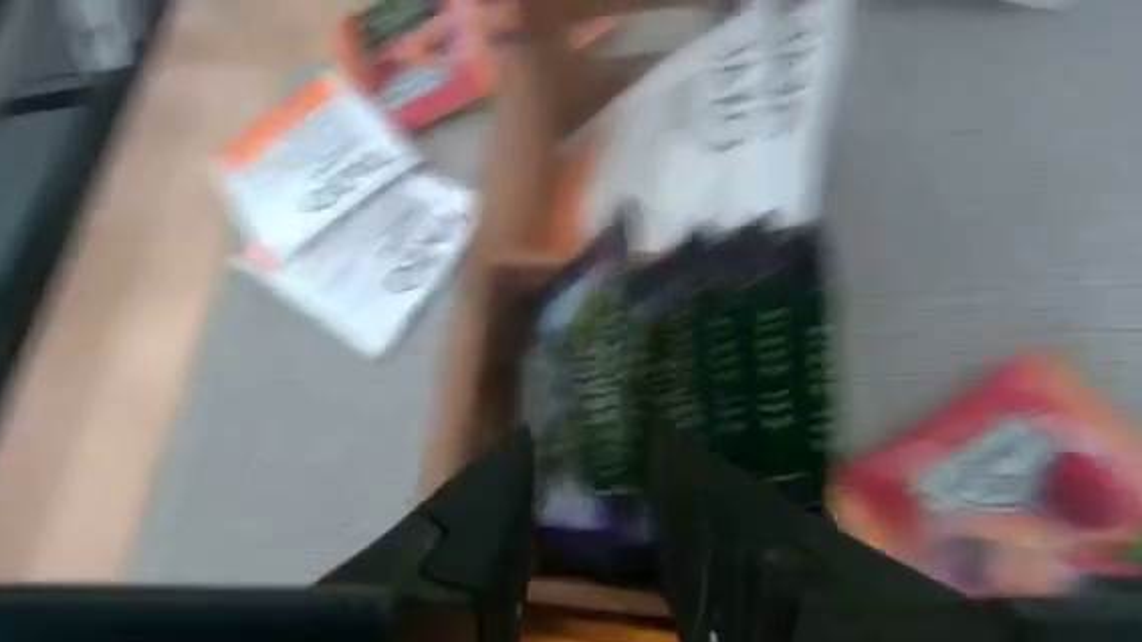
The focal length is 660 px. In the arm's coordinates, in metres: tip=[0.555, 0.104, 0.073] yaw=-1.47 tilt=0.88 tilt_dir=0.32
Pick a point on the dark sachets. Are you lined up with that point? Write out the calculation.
Dark sachets: at (713, 364)
Spot straight below the gripper: (600, 483)
Error right in the image ~ 0.021 m
Error up in the image ~ 0.019 m
Image right, in the arm's axes = (cos(yaw), sin(yaw)) = (cos(-1.47), sin(-1.47)) = (0.101, -0.995)
Image up, in the arm's axes = (-sin(yaw), cos(yaw)) = (0.995, 0.101)
Move = error right * image right + error up * image up = 0.021 * (0.101, -0.995) + 0.019 * (0.995, 0.101) = (0.021, -0.019) m
New position = tip + move = (0.555, 0.104) + (0.021, -0.019) = (0.576, 0.085) m
Length of the move = sqrt(0.021**2 + (-0.019)**2) = 0.028 m
Lined up (within 0.02 m)? 0.028 >= 0.02, so no
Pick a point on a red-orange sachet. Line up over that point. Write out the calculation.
Red-orange sachet: at (1005, 475)
Spot straight below the gripper: (600, 483)
Error right in the image ~ 0.088 m
Error up in the image ~ 0.014 m
Image right, in the arm's axes = (cos(yaw), sin(yaw)) = (cos(-1.47), sin(-1.47)) = (0.101, -0.995)
Image up, in the arm's axes = (-sin(yaw), cos(yaw)) = (0.995, 0.101)
Move = error right * image right + error up * image up = 0.088 * (0.101, -0.995) + 0.014 * (0.995, 0.101) = (0.023, -0.086) m
New position = tip + move = (0.555, 0.104) + (0.023, -0.086) = (0.578, 0.018) m
Length of the move = sqrt(0.023**2 + (-0.086)**2) = 0.089 m
Lined up already (within 0.02 m)? 0.089 >= 0.02, so no
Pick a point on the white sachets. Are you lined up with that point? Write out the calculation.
White sachets: at (743, 91)
Spot straight below the gripper: (600, 483)
Error right in the image ~ 0.037 m
Error up in the image ~ 0.089 m
Image right, in the arm's axes = (cos(yaw), sin(yaw)) = (cos(-1.47), sin(-1.47)) = (0.101, -0.995)
Image up, in the arm's axes = (-sin(yaw), cos(yaw)) = (0.995, 0.101)
Move = error right * image right + error up * image up = 0.037 * (0.101, -0.995) + 0.089 * (0.995, 0.101) = (0.092, -0.028) m
New position = tip + move = (0.555, 0.104) + (0.092, -0.028) = (0.647, 0.076) m
Length of the move = sqrt(0.092**2 + (-0.028)**2) = 0.096 m
Lined up (within 0.02 m)? 0.096 >= 0.02, so no
